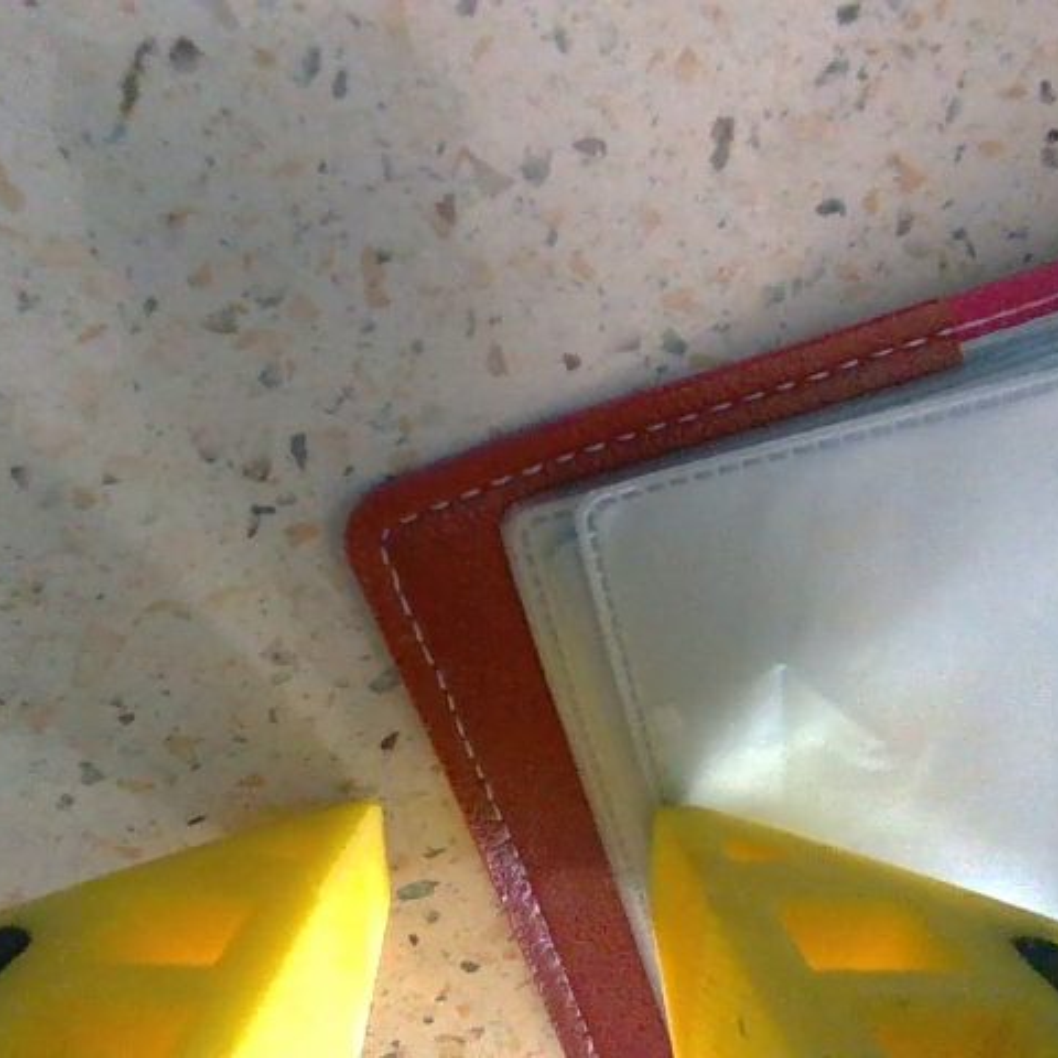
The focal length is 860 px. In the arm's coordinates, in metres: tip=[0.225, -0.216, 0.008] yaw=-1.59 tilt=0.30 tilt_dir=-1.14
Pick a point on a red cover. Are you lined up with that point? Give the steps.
Red cover: at (428, 560)
Going straight down, the gripper lands at: (515, 841)
Offset right in the image ~ -0.009 m
Offset up in the image ~ 0.034 m
Image right, in the arm's axes = (cos(yaw), sin(yaw)) = (cos(-1.59), sin(-1.59)) = (-0.019, -1.000)
Image up, in the arm's axes = (-sin(yaw), cos(yaw)) = (1.000, -0.019)
Move = offset right * image right + offset up * image up = -0.009 * (-0.019, -1.000) + 0.034 * (1.000, -0.019) = (0.034, 0.008) m
Goal = tip + move = (0.225, -0.216) + (0.034, 0.008) = (0.259, -0.208) m
Distance to move = sqrt(0.034**2 + 0.008**2) = 0.035 m
Lined up (within 0.02 m)? 0.035 >= 0.02, so no
